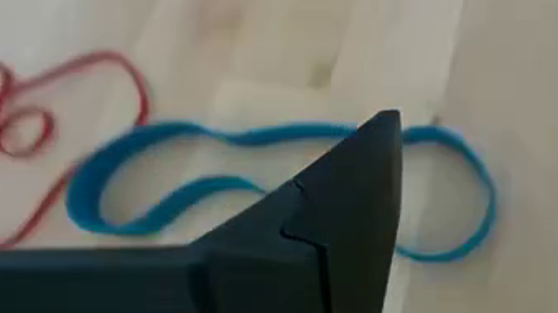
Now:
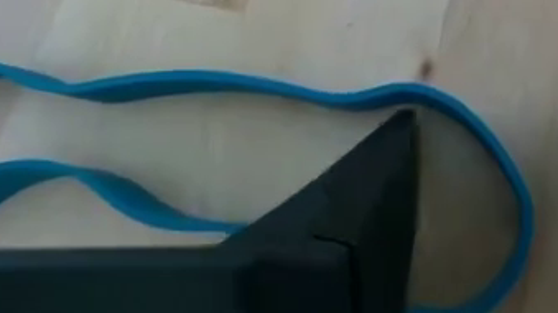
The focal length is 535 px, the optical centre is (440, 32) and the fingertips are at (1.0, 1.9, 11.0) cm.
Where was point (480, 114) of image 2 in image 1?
[470, 142]
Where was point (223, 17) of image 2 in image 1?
[315, 93]
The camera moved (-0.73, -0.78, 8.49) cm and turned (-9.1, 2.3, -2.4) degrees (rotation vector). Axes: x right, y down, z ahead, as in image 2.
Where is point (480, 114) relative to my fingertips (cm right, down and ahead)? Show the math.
In image 1: (470, 142)
Lens distortion: small
Without the rotation = (470, 142) rotated by (9.1, -2.3, 2.4) degrees = (445, 56)
Disparity in y = 56 - 114 = -58 px
Pixels from centre = 56 - 32 = 24 px
Depth = (focal length * move down - pixels from centre * move ahead) / disparity = (535 * (-0.78) - 24 * 8.49) / (-58) = (-417.3 - 203.76) / (-58) = -621.06 / (-58) = 10.7 cm
Right of the camera = (x - centre x) * depth / focal length = (480 - 440) * 10.7 / 535 = 0.8 cm
Down from the camera = (y - centre y) * depth / focal length = (114 - 32) * 10.7 / 535 = 1.6 cm
From the fingertips = (right, down, depth) - fingertips = (0.8, 1.6, 10.7) - (1.0, 1.9, 11.0) = (-0.2, -0.3, -0.3) cm
Would the fingertips close on that exact spot? yes
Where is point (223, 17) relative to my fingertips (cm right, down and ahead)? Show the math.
In image 1: (315, 93)
Lens distortion: small
Without the rotation = (315, 93) rotated by (9.1, -2.3, 2.4) degrees = (292, 2)
Disparity in x = 292 - 223 = 69 px
Pixels from centre = 292 - 440 = -148 px
Depth = (focal length * move right - pixels from centre * move ahead) / disparity = (535 * (-0.73) - (-148) * 8.49) / 69 = (-390.55 - (-1256.52)) / 69 = 865.97 / 69 = 12.6 cm
Right of the camera = (x - centre x) * depth / focal length = (223 - 440) * 12.6 / 535 = -5.1 cm
Down from the camera = (y - centre y) * depth / focal length = (17 - 32) * 12.6 / 535 = -0.4 cm
From the fingertips = (right, down, depth) - fingertips = (-5.1, -0.4, 12.6) - (1.0, 1.9, 11.0) = (-6.1, -2.3, 1.6) cm
Would the fingertips close on that exact spot? no
